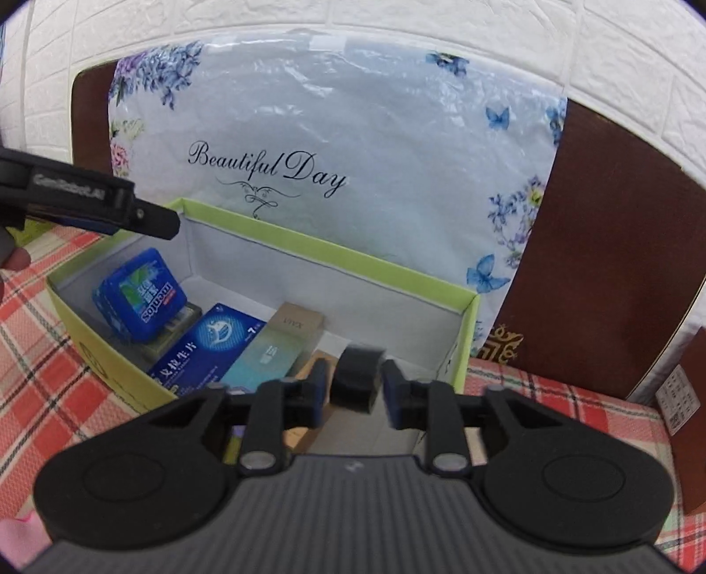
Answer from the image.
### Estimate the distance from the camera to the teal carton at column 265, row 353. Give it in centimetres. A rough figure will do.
Roughly 23cm from the viewpoint.

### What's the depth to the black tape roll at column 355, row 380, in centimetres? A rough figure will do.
Estimated at 13cm.

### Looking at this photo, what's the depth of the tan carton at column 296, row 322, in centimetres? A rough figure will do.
It's roughly 27cm from the lens.

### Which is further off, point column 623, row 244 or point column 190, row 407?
Point column 623, row 244 is farther.

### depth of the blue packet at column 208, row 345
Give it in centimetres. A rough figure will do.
Approximately 24cm.

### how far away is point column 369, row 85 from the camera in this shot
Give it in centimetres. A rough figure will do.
Estimated at 21cm.

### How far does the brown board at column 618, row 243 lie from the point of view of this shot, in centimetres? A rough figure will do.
The camera is 21cm from the brown board at column 618, row 243.

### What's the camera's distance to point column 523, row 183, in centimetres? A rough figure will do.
About 21cm.

